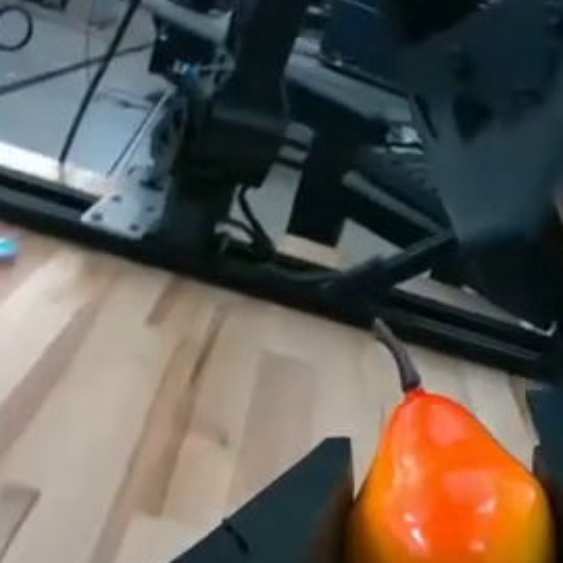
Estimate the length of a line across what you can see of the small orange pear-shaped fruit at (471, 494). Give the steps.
Real size: about 2.5 cm
Opposite edges: (366, 479), (546, 505)
Size in pixels = sqrt((546 - 366)^2 + (505 - 479)^2) = 182 px
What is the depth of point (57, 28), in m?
4.62
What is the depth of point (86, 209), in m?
0.59
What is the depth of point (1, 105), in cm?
313.1
